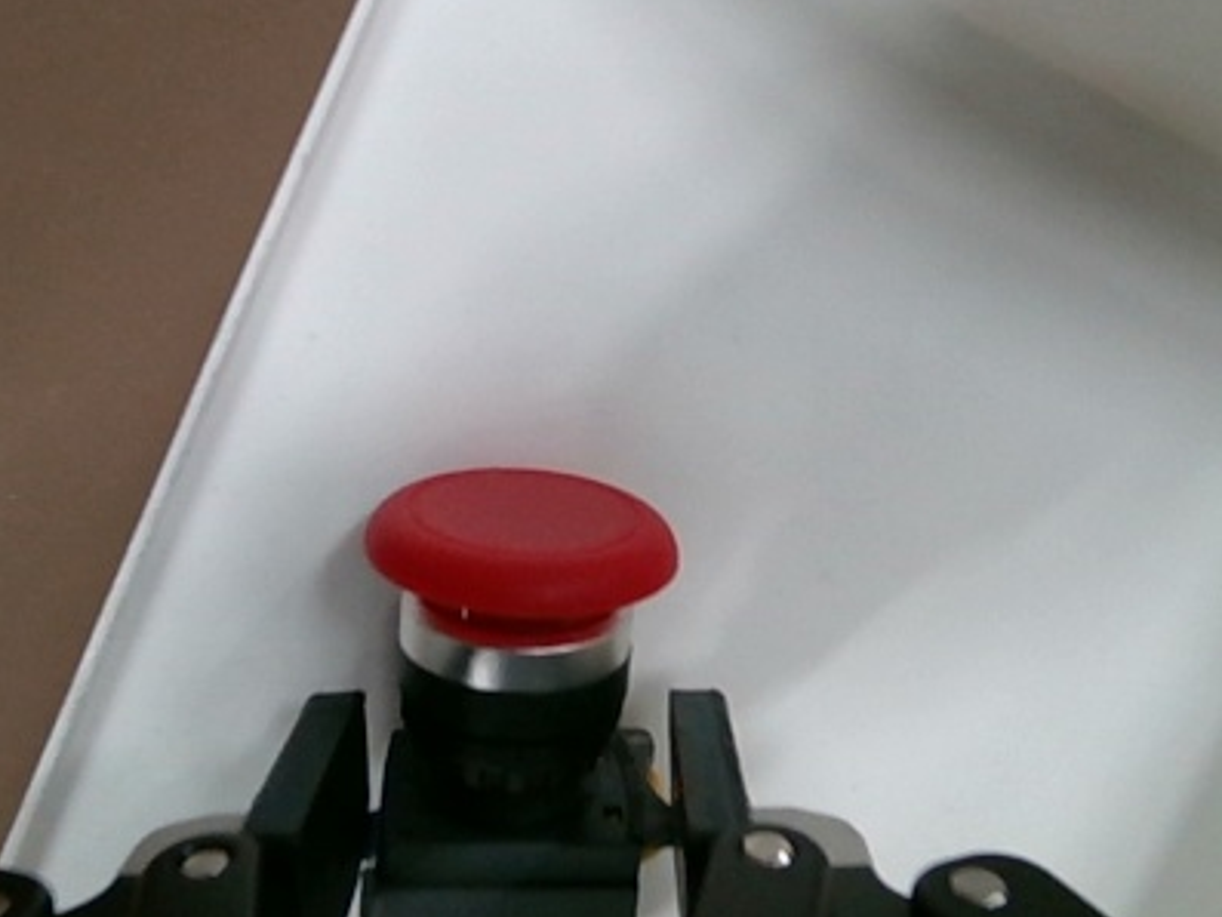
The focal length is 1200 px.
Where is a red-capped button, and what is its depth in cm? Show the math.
Pixel: (527, 546)
Edge pixels: (373, 517), (671, 576)
Apparent size = √((671 − 373)² + (576 − 517)²) = 304 px
Physical size ≈ 3.6 cm
Depth = focal length × physical size ÷ apparent size = 1200 × 3.6 ÷ 304 = 14.2 cm
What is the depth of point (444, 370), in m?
0.152
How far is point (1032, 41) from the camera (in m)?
0.149
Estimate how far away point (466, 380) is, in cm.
15.3
